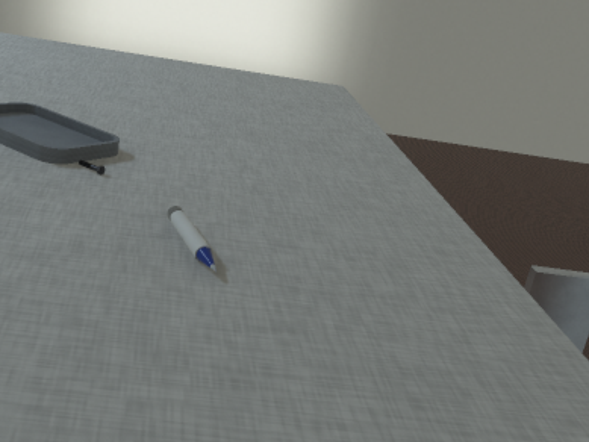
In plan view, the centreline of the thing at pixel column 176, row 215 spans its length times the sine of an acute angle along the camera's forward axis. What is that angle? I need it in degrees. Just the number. 68
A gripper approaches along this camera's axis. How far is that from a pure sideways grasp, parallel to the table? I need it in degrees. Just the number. 19
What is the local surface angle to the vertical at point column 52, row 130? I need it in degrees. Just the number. 89
